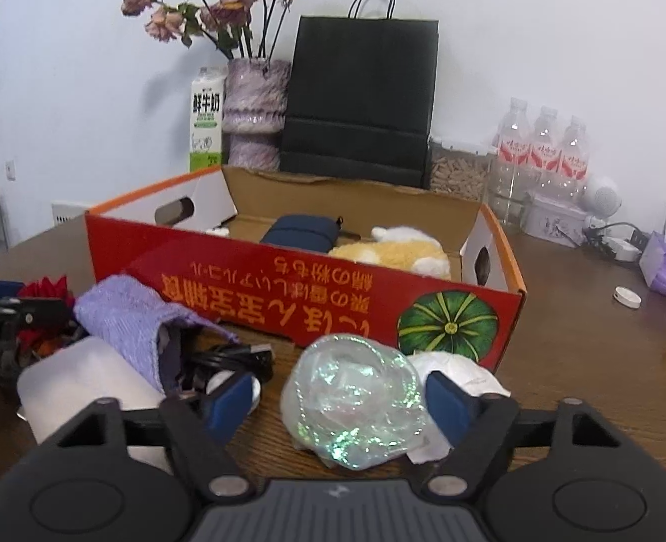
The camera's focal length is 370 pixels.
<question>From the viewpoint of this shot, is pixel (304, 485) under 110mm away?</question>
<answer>yes</answer>
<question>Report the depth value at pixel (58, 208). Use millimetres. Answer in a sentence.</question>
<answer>Pixel (58, 208) sits about 1070mm away.</answer>
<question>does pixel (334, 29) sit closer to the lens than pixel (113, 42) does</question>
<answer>yes</answer>
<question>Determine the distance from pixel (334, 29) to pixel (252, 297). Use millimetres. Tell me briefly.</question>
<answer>About 543mm, straight-line.</answer>
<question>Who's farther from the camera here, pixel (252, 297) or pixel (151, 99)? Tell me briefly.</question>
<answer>Pixel (151, 99).</answer>
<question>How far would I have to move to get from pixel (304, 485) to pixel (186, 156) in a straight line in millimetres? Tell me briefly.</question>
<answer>About 931mm, straight-line.</answer>
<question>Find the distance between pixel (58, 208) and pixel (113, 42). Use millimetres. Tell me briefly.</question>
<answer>About 631mm.</answer>
